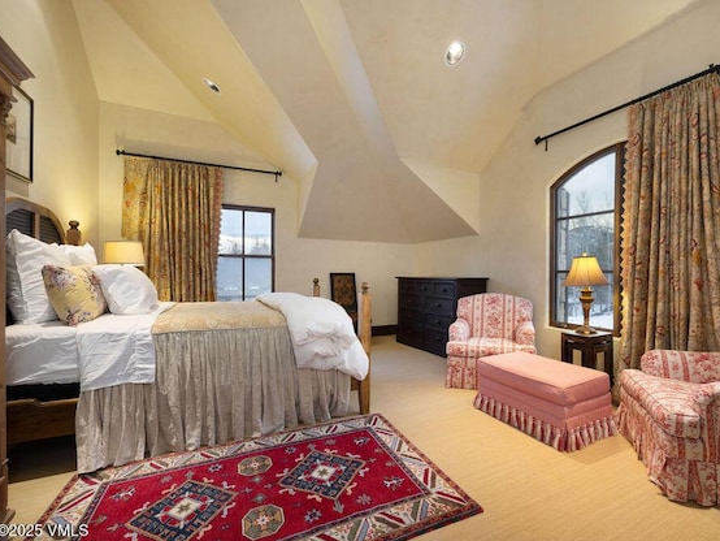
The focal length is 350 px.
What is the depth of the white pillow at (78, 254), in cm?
263.9
